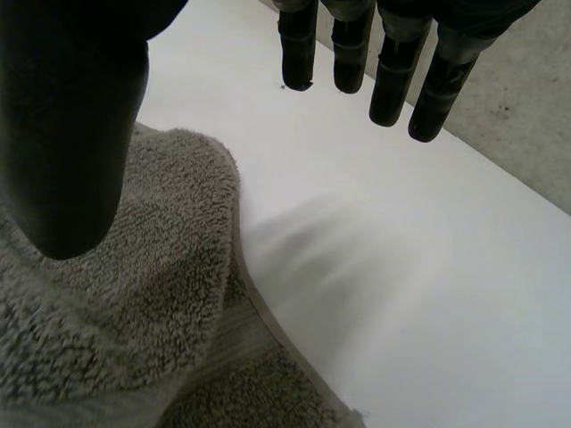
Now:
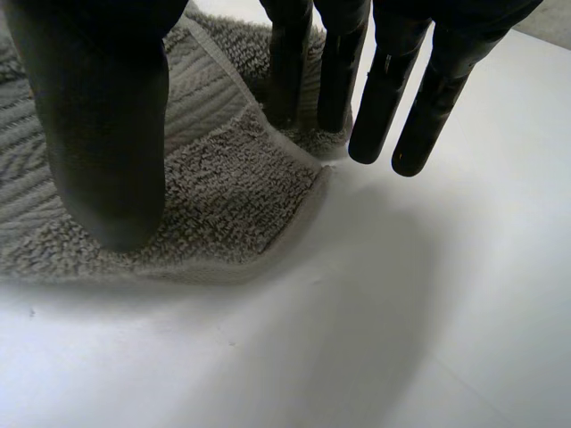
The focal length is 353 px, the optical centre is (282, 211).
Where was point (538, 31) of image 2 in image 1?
[490, 154]
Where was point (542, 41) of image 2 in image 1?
[493, 164]
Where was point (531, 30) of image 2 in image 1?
[485, 152]
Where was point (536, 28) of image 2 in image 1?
[489, 151]
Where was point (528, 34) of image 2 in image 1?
[483, 154]
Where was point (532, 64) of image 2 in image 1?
[484, 185]
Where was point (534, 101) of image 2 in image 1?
[483, 222]
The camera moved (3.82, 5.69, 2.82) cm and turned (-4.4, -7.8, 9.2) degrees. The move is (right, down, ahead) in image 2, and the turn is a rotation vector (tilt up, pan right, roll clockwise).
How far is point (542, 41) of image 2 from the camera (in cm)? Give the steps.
Same point in image 1: (493, 164)
Lens distortion: small
Without the rotation = (493, 164) rotated by (4.4, 7.8, -9.2) degrees = (555, 89)
Disparity in y = 89 - 41 = 48 px
Pixels from centre = 89 - 211 = -122 px
Depth = (focal length · move down - pixels from centre · move ahead) / disparity = (353 · 5.69 - (-122) · 2.82) / 48 = (2008.57 - (-344.04)) / 48 = 2352.61 / 48 = 49.0 cm
